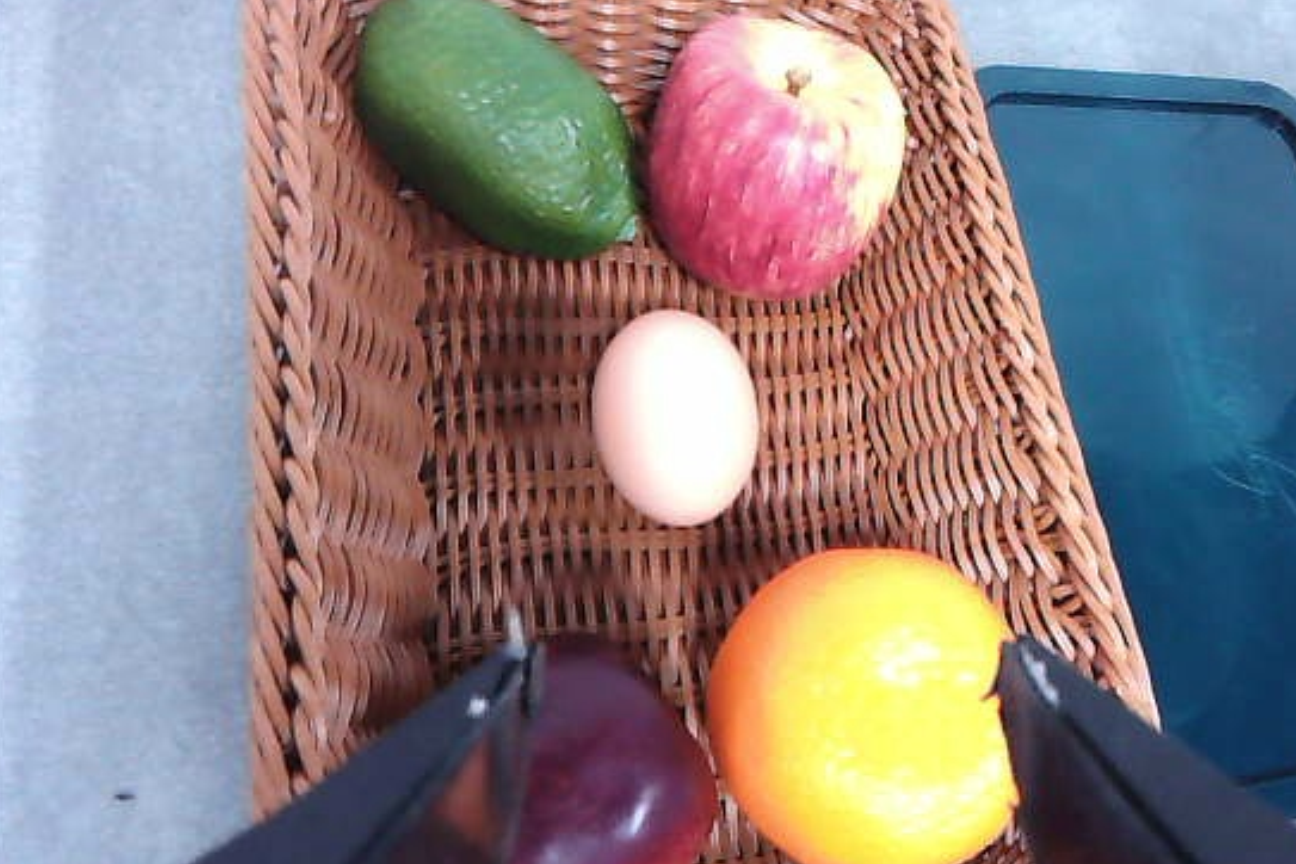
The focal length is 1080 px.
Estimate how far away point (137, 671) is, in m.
0.26
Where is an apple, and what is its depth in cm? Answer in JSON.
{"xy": [774, 153], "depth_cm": 27.6}
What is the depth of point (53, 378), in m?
0.28
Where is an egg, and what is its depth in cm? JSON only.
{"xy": [674, 416], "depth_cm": 27.3}
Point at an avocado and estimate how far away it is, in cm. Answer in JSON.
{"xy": [500, 125], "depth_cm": 27.7}
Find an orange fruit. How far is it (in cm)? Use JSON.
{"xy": [862, 717], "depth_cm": 23.7}
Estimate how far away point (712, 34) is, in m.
0.29
